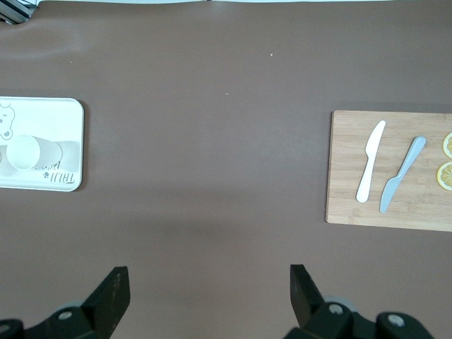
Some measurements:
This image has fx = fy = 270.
### The cup at (23, 152) — how wide is it in reality? No need to be exact.
around 0.06 m

### Estimate the camera's range to the cup at (23, 152). No need to be exact.
around 0.58 m

### What's the depth to the tray at (71, 119)? No need to be exact.
around 0.64 m

